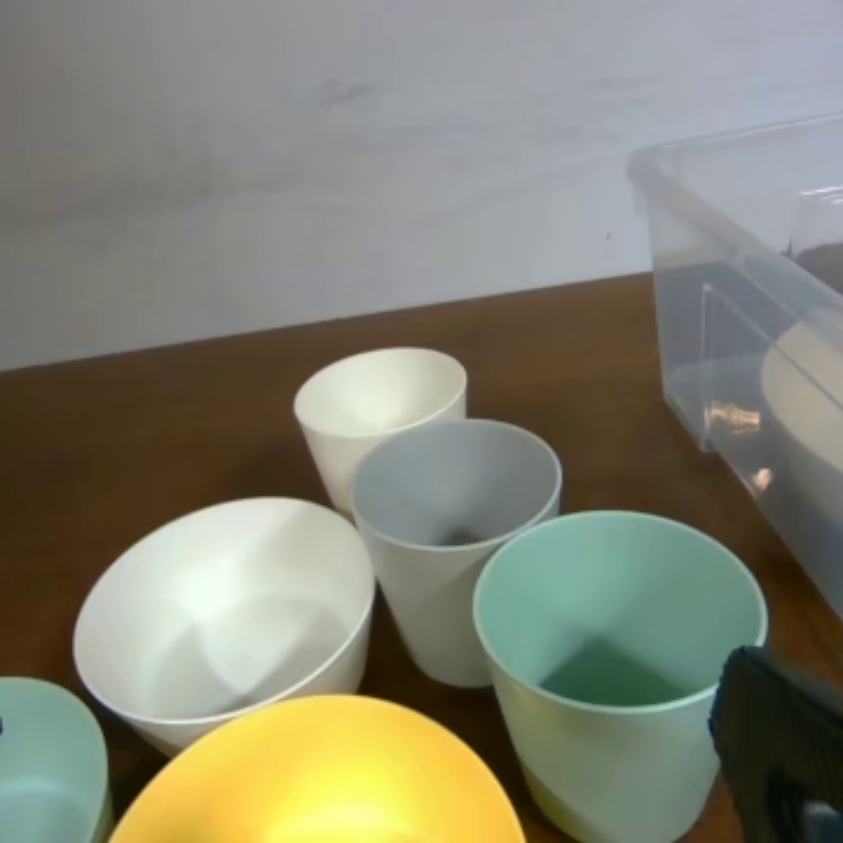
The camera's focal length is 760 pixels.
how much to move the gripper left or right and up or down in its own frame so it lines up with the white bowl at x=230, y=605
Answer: 6.1 cm left and 16.1 cm down
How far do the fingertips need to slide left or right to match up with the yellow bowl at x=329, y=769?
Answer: 1.0 cm left
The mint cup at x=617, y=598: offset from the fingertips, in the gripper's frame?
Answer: 8.6 cm right, 9.2 cm down and 13.2 cm forward
